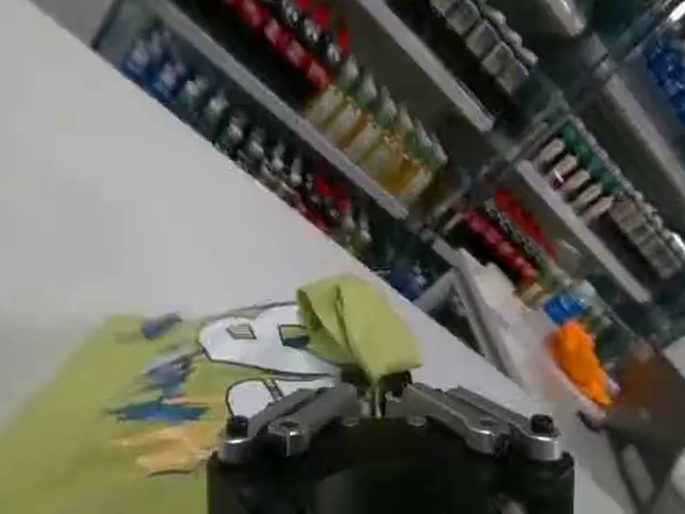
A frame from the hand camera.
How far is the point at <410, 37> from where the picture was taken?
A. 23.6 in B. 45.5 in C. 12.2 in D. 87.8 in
B.
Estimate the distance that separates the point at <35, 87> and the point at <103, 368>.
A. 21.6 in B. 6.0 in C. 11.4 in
C.
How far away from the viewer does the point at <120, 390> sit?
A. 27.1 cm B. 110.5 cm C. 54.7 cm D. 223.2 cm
A.
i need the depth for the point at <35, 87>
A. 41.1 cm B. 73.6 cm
A.
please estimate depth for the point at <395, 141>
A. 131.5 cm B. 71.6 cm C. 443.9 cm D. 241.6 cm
A.
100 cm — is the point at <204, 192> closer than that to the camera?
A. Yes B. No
A.
